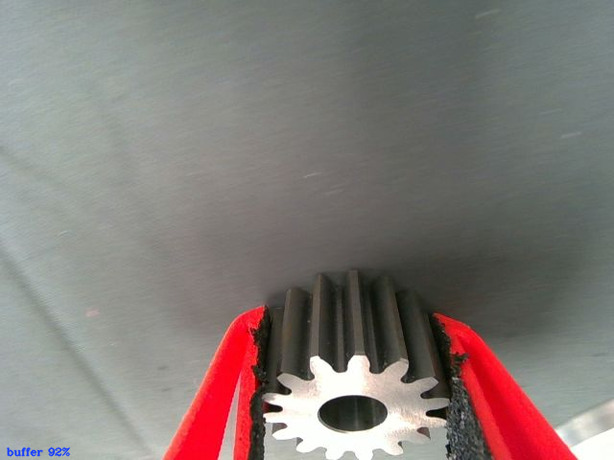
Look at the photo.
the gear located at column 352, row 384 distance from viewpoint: 3.0 inches
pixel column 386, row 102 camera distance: 2.7 inches
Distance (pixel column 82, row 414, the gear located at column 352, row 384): 4.4 inches
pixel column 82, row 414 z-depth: 5.2 inches
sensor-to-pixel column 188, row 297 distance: 3.8 inches
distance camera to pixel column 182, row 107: 2.7 inches
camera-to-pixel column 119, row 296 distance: 3.9 inches
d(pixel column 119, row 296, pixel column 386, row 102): 3.2 inches
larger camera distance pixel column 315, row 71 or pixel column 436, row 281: pixel column 436, row 281
